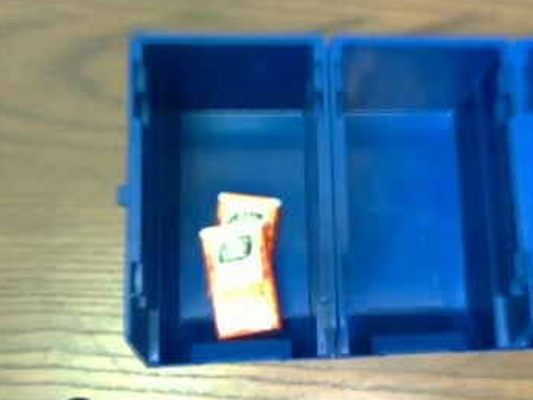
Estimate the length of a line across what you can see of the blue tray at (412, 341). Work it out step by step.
Physical size ≈ 17.1 cm
Edges: (410, 38), (424, 350)
Apparent size = sqrt((424 - 410)^2 + (350 - 38)^2) = 312 px
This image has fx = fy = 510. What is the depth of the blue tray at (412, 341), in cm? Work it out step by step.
Depth = focal length * physical size / apparent size = 510 * 17.1 / 312 = 28.0 cm
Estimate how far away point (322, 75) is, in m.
0.255
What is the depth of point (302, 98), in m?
0.314
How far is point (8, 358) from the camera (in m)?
0.300
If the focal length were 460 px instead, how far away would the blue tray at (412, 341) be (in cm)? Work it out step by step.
Depth = focal length * physical size / apparent size = 460 * 17.1 / 312 = 25.2 cm
